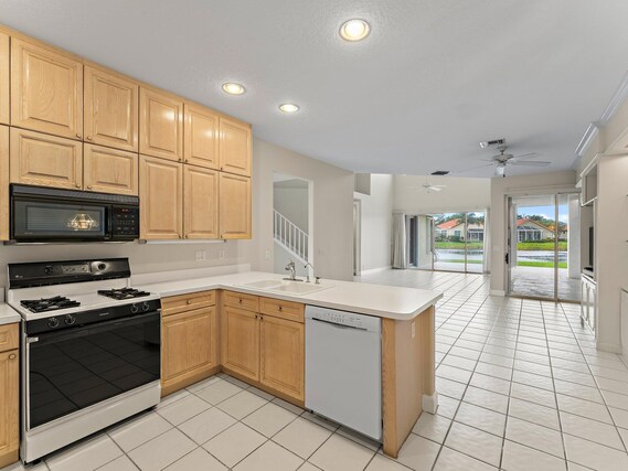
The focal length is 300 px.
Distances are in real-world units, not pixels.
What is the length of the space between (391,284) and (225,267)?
5597 mm

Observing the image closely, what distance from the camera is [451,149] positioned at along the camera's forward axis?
4561 millimetres

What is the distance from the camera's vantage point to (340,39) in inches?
78.9

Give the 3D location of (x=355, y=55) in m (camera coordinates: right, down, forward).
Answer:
(0.31, -1.33, 2.19)

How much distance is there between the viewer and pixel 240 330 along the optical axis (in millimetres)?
2724

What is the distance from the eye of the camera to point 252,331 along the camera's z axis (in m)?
2.62

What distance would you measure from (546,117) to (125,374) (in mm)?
4766

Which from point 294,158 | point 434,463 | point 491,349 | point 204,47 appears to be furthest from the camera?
point 294,158

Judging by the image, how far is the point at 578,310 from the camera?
5419 mm

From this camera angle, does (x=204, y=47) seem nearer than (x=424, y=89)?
Yes

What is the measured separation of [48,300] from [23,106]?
52.2 inches

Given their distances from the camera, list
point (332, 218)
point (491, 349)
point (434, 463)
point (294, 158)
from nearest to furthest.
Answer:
point (434, 463) < point (491, 349) < point (294, 158) < point (332, 218)

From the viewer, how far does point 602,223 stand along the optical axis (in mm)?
3572

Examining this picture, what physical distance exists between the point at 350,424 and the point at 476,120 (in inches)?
133

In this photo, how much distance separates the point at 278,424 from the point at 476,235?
10376mm

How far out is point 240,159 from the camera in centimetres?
343

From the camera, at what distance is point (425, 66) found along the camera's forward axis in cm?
232

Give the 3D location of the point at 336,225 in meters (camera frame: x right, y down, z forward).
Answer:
(0.44, -0.19, 5.80)

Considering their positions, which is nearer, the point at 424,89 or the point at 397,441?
the point at 397,441

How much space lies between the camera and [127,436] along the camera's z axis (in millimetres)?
2070

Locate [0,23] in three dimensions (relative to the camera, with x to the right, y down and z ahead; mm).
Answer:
(-2008, -1358, 1927)

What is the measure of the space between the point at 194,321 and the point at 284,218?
180 inches

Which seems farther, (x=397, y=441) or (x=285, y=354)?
(x=285, y=354)
